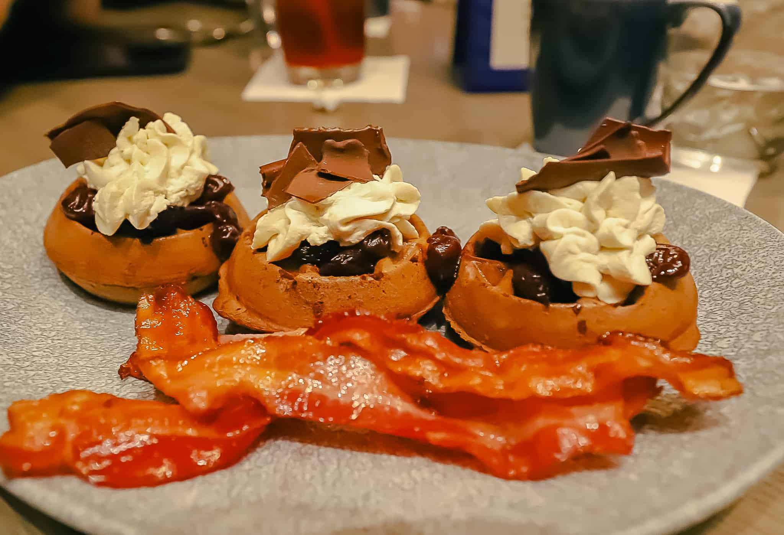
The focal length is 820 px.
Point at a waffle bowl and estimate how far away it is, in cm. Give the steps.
Position in the image: (561, 321)
Endpoints: (444, 302), (695, 319)
Apparent size = √((695 - 444)² + (319 - 302)²) = 252 px
Actual size ≈ 8.4 cm
Depth = focal length × actual size / apparent size = 820 × 8.4 / 252 = 27.3 cm
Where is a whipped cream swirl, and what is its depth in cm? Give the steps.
Position in the image: (584, 232)
Endpoints: (485, 222), (655, 244)
Apparent size = √((655 - 485)² + (244 - 222)²) = 171 px
Actual size ≈ 5.5 cm
Depth = focal length × actual size / apparent size = 820 × 5.5 / 171 = 26.4 cm
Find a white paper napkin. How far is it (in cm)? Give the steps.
Position in the image: (361, 90)
Endpoints: (242, 92), (407, 80)
Apparent size = √((407 - 242)² + (92 - 80)²) = 165 px
Actual size ≈ 12.6 cm
Depth = focal length × actual size / apparent size = 820 × 12.6 / 165 = 62.6 cm
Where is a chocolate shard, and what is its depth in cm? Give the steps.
Position in the image: (607, 157)
Endpoints: (516, 186), (671, 137)
Apparent size = √((671 - 516)² + (186 - 137)²) = 163 px
Actual size ≈ 5.3 cm
Depth = focal length × actual size / apparent size = 820 × 5.3 / 163 = 26.7 cm
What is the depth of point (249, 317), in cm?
30.1
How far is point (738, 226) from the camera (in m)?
0.33
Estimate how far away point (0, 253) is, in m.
0.34
